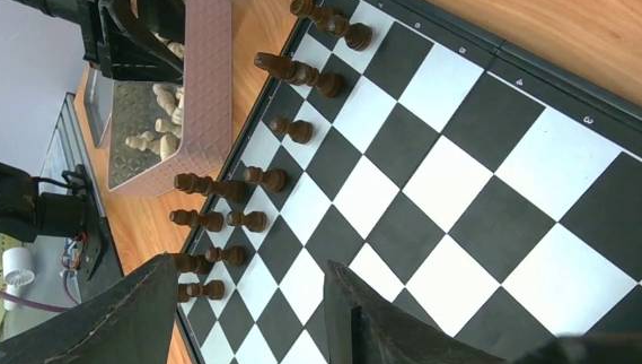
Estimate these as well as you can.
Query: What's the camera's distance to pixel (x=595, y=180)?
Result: Roughly 202 mm from the viewpoint.
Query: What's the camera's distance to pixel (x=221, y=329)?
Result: Roughly 364 mm from the viewpoint.
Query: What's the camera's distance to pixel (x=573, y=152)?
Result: Roughly 210 mm from the viewpoint.
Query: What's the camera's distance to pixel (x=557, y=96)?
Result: Roughly 218 mm from the viewpoint.
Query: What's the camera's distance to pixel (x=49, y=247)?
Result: Roughly 795 mm from the viewpoint.
